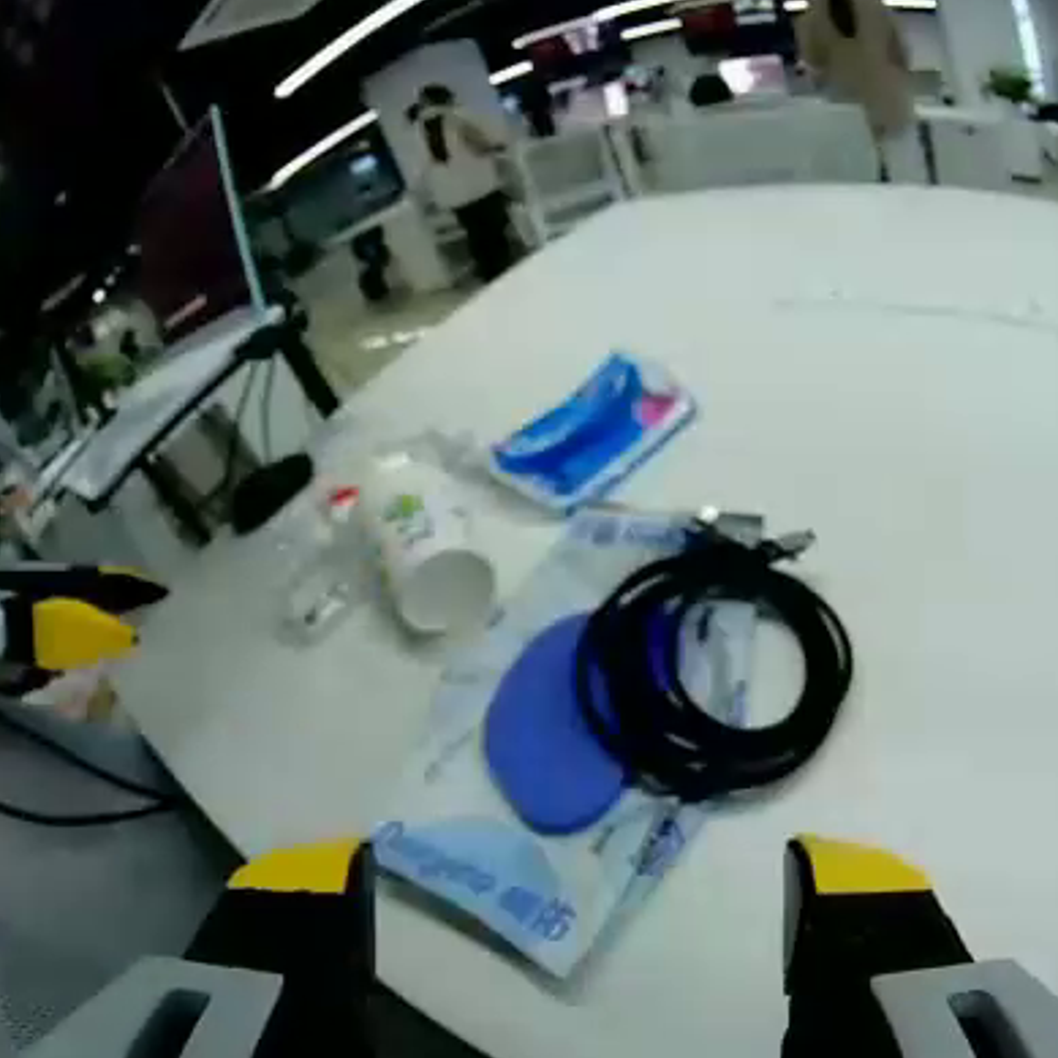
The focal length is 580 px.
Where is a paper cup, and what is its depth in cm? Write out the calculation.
Pixel: (414, 515)
Edge pixels: (381, 560), (469, 526)
Apparent span = √((469 - 381)² + (560 - 526)²) = 94 px
Real span ≈ 4.7 cm
Distance from the camera = focal length × real span / apparent span = 580 × 4.7 / 94 = 29.0 cm
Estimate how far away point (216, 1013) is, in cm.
4.8
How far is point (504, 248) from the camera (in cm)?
294.9
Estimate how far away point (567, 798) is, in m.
0.207
